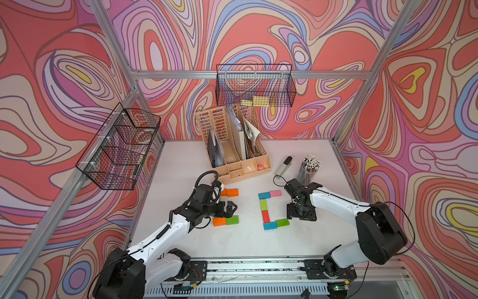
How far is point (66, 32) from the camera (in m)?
0.581
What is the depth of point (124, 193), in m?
0.881
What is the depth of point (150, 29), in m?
0.782
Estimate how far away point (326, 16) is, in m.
0.760
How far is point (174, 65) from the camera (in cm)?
89.6
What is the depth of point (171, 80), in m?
0.954
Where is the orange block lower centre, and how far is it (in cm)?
(217, 222), 86.2 cm
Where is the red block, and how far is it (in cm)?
(266, 216), 89.2 cm
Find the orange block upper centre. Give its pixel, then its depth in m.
(234, 192), 0.971 m
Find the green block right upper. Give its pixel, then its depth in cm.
(234, 220), 87.6 cm
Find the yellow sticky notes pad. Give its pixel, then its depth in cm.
(253, 102), 86.7 cm
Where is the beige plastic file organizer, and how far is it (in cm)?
(236, 151), 105.1 cm
